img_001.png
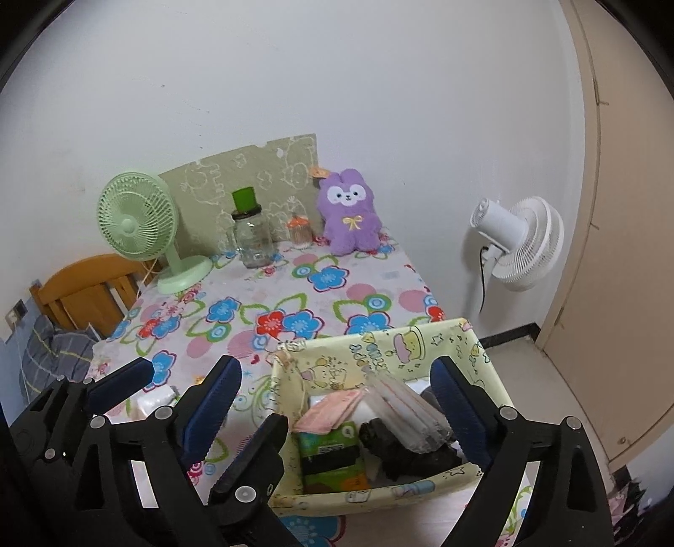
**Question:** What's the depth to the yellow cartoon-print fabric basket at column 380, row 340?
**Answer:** Roughly 24.6 cm.

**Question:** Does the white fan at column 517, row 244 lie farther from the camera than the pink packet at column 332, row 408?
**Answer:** yes

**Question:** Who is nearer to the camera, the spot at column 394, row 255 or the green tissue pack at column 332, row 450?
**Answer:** The nearer one is the green tissue pack at column 332, row 450.

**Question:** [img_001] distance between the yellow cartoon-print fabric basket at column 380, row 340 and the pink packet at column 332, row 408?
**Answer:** Around 8.0 cm, point to point.

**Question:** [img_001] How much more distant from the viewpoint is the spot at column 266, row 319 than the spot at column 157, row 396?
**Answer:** It's 15.3 cm deeper.

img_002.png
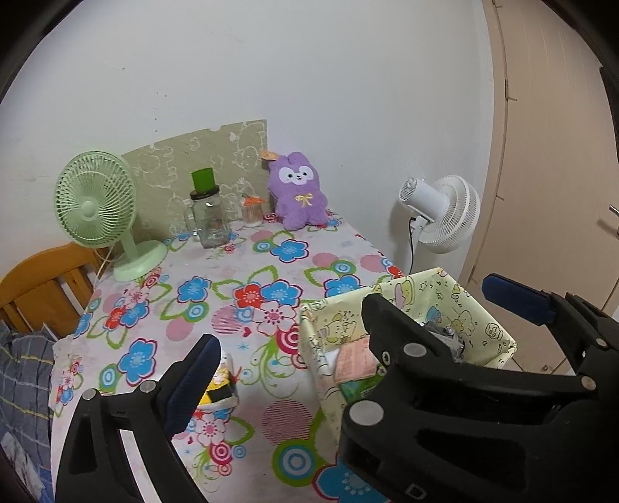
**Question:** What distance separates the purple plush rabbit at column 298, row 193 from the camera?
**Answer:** It's about 56.7 cm away.

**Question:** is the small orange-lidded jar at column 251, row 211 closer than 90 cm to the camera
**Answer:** yes

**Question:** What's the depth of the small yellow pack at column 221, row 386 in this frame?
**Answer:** Somewhere near 23.9 cm.

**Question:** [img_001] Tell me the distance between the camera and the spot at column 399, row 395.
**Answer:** 21.4 cm.

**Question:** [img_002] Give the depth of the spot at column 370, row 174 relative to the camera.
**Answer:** Its depth is about 74.8 cm.

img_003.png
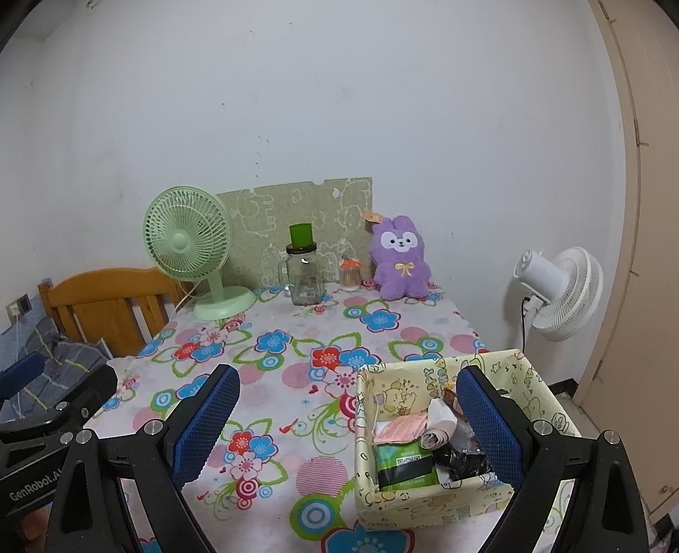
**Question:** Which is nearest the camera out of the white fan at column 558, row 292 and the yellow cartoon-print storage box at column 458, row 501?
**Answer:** The closer one is the yellow cartoon-print storage box.

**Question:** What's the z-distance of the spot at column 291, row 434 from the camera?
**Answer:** That's 31.1 cm.

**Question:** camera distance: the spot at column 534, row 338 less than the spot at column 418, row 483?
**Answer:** no

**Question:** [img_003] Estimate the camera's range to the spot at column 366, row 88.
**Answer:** The depth is 61.6 cm.

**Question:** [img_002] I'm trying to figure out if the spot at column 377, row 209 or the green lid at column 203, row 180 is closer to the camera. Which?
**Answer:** It's the green lid at column 203, row 180.

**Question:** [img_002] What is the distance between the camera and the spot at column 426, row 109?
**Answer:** Roughly 65.8 cm from the viewpoint.

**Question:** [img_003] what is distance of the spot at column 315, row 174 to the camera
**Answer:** 69.7 cm or so.

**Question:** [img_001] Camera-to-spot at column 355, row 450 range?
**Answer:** Around 19.0 cm.

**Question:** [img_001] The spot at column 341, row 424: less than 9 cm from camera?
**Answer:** no

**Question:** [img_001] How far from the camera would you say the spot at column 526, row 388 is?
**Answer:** 91.2 cm from the camera.

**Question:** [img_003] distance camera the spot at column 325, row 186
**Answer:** Approximately 70.8 cm.

